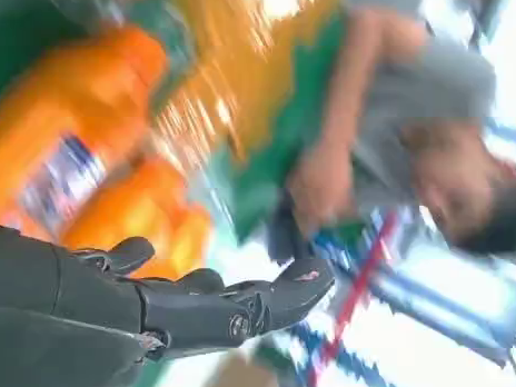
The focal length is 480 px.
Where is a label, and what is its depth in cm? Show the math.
Location: (61, 188)
Endpoints: (33, 219), (90, 152)
Apparent size = sqrt((90 - 33)^2 + (219 - 152)^2) = 88 px
Real size ≈ 4.8 cm
Depth = focal length * real size / apparent size = 480 * 4.8 / 88 = 26.2 cm
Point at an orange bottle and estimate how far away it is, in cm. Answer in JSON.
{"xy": [21, 171], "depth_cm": 24.5}
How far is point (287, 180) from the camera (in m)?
0.889
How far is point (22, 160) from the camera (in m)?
0.245
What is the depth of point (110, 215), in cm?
36.2
